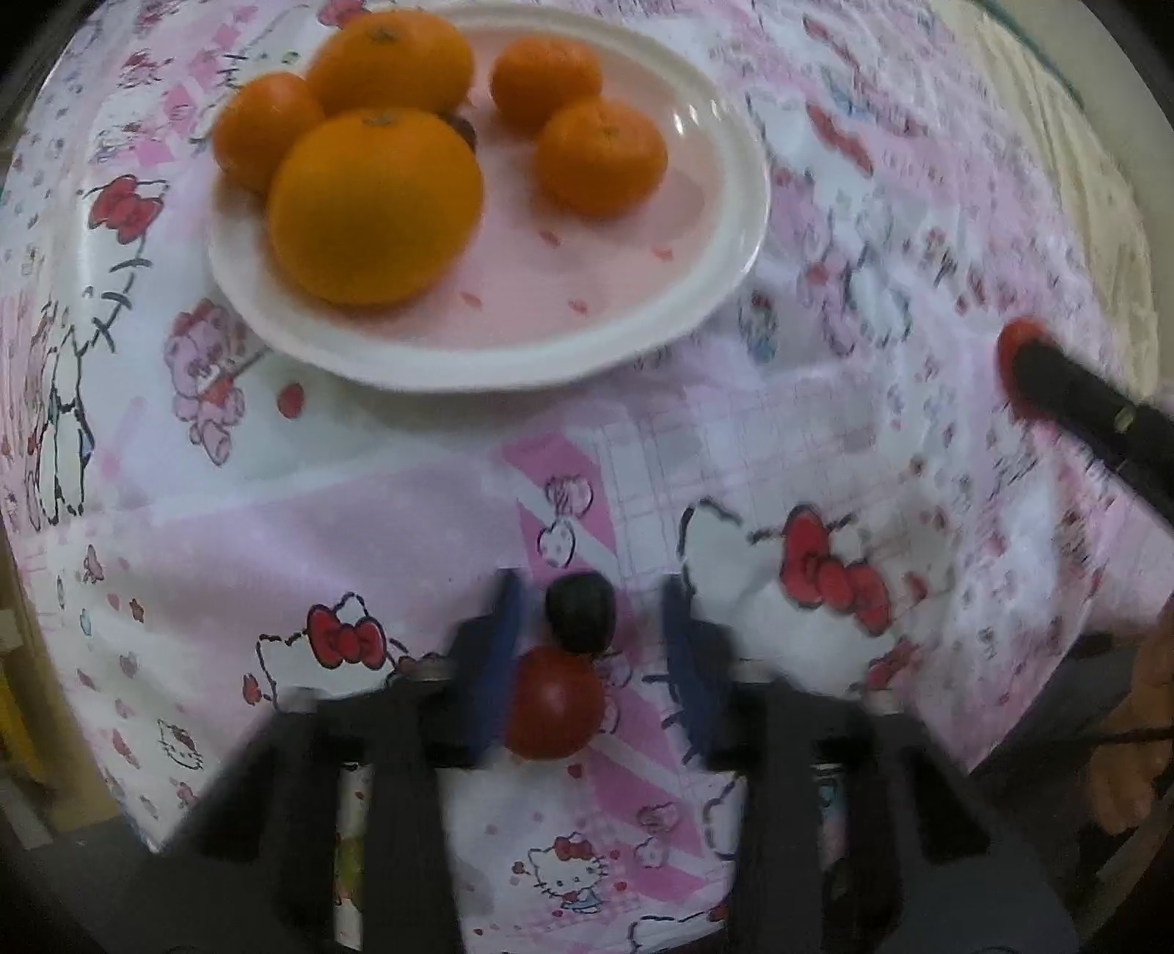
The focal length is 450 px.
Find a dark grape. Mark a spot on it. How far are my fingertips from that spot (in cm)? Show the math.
Where the fingertips would meet: pixel (588, 589), depth ≈ 13.1 cm
Dark grape: pixel (580, 611), depth ≈ 11.7 cm
Ahead = object depth - fingertip depth = 11.7 - 13.1 = -1.4 cm
Right of the fingertips ≈ -0.2 cm
Down from the fingertips ≈ 0.3 cm
Straight-line distance = sqrt(ahead^2 + right^2 + down^2) = sqrt((-1.4)^2 + (-0.2)^2 + 0.3^2) = 1.4 cm
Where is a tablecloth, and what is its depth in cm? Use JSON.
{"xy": [367, 529], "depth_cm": 11.2}
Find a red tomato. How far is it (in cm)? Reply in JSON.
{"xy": [555, 703], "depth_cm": 10.4}
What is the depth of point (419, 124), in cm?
8.3
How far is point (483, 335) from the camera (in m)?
0.12
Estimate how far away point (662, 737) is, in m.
0.12
